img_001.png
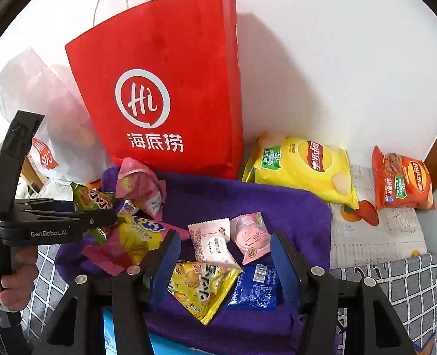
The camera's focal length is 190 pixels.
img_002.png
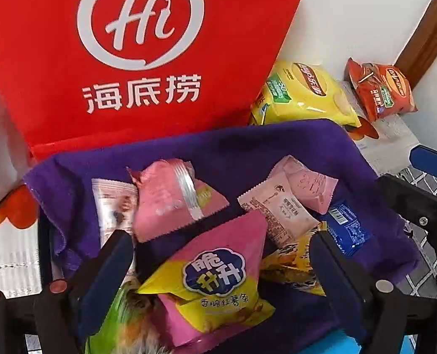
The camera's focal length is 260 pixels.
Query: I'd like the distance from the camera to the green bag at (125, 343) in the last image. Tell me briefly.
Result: It's 11.5 cm away.
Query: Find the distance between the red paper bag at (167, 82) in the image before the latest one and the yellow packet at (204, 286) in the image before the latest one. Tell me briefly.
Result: approx 21.1 cm
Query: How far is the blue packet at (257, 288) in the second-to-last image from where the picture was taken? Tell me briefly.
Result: About 16.6 cm from the camera.
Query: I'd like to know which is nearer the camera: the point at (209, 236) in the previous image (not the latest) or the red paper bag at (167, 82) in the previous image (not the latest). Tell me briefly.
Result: The red paper bag at (167, 82) in the previous image (not the latest).
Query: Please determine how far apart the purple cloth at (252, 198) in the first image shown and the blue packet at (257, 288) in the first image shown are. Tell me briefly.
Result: Around 12.0 cm.
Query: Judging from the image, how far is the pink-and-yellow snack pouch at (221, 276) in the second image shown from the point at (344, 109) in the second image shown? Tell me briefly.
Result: Close to 30.6 cm.
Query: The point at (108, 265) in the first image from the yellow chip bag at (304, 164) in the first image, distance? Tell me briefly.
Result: Around 29.7 cm, point to point.
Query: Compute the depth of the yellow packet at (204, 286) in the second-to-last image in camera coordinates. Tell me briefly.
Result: I'd say 15.9 cm.
